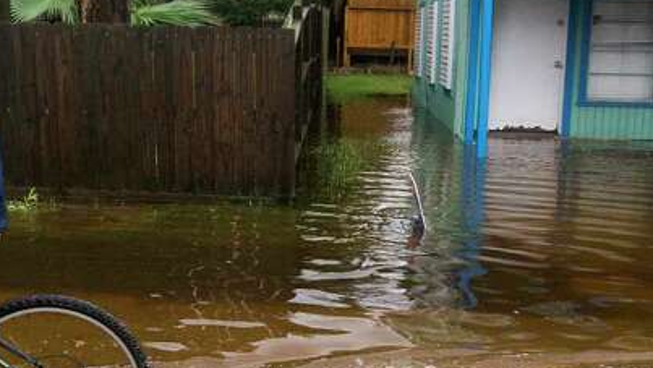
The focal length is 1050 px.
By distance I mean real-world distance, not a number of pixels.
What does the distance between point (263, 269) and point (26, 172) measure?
3264 mm

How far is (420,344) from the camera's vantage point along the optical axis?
544 centimetres

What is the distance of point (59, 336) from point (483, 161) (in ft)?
31.3

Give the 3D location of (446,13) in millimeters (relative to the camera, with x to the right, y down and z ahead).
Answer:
(2077, -2958, 18630)

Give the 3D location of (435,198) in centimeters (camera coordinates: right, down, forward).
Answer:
(105, 15, 1024)

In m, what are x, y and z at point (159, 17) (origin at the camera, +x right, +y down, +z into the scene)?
(-1.76, -1.75, 11.04)

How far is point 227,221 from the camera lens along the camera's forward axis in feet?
28.5

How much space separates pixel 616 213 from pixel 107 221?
4.55 metres

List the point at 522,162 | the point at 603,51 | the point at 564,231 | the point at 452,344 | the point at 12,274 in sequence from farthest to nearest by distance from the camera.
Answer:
the point at 603,51 > the point at 522,162 > the point at 564,231 > the point at 12,274 > the point at 452,344

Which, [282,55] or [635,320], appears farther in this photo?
[282,55]

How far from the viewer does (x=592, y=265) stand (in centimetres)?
748

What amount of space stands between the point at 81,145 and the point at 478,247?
3676mm

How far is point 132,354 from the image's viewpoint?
398cm

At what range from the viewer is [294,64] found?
9.18 metres

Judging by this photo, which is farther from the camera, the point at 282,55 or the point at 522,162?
the point at 522,162

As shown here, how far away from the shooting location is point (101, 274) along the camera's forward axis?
22.4ft

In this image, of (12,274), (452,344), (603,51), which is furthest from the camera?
(603,51)

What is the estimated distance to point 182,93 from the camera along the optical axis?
920cm

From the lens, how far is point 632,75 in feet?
53.1

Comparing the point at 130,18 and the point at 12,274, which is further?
the point at 130,18

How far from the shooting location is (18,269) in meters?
6.90

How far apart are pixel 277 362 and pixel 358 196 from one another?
5244mm

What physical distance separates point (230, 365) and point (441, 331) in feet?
4.22
